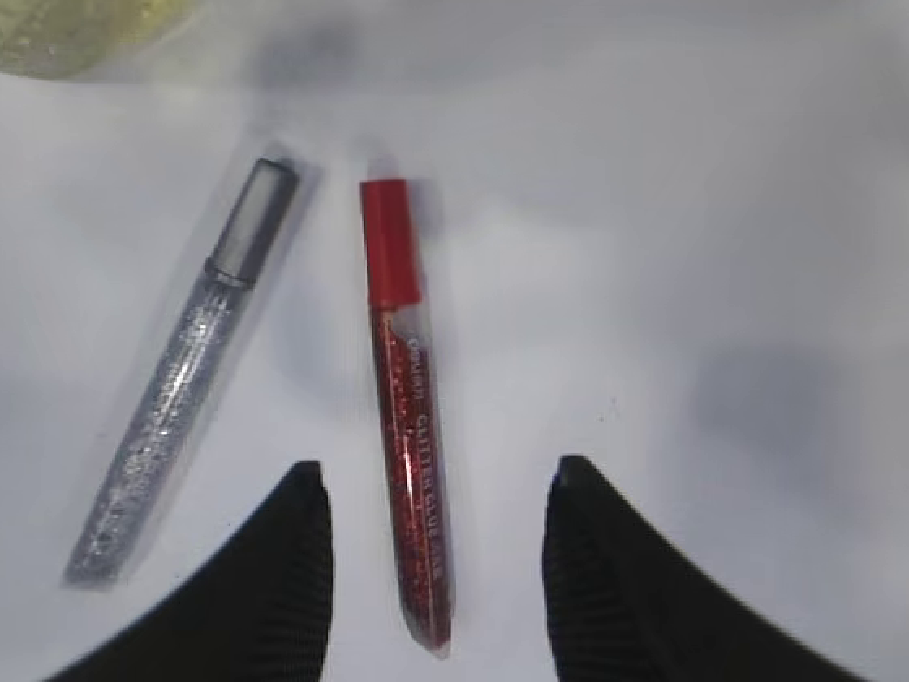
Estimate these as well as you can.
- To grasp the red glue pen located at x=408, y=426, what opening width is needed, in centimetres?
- 1.5cm
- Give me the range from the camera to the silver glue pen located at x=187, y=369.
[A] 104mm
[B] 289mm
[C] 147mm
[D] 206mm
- [D]
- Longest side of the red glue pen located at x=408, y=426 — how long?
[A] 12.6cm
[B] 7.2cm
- [A]
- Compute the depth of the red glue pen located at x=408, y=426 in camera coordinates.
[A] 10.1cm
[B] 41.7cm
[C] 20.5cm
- [C]
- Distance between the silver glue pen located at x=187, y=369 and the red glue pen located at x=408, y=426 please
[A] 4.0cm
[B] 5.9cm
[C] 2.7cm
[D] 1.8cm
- [B]
